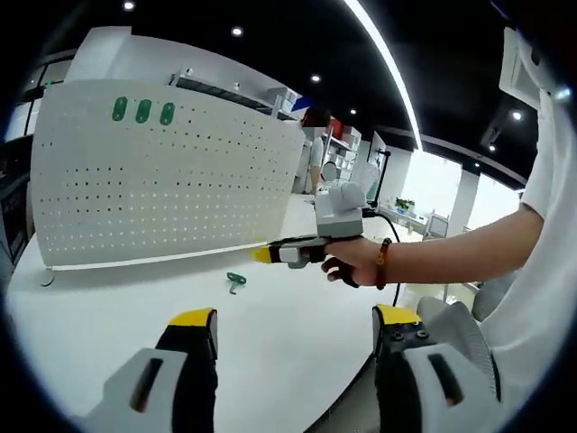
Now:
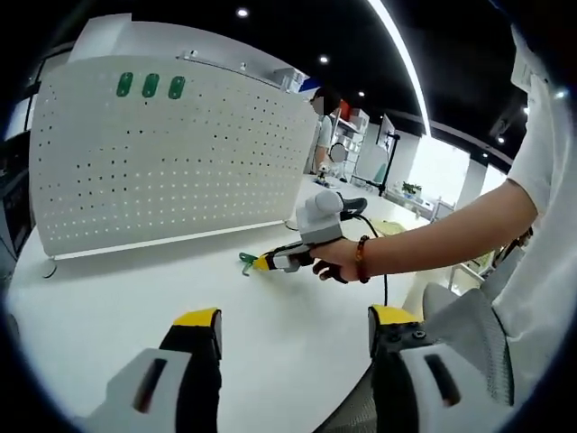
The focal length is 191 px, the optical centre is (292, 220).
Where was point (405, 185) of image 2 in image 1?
[398, 200]
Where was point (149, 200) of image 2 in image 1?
[142, 220]
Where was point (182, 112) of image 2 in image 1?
[173, 137]
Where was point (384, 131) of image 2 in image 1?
[375, 148]
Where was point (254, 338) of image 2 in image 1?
[239, 352]
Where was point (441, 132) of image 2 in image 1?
[432, 145]
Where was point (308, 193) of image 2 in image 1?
[298, 211]
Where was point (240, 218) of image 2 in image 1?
[229, 239]
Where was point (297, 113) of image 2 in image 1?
[283, 136]
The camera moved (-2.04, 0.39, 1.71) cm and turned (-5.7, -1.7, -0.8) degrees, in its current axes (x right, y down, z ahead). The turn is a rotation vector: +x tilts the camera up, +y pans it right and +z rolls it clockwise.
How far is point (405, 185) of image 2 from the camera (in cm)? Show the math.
Match in image 1: (398, 200)
Lens distortion: too large to triangulate
Estimated depth ≈ 346.3 cm
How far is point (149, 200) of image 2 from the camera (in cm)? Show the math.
Match in image 1: (142, 220)
Lens distortion: too large to triangulate
Estimated depth ≈ 28.9 cm
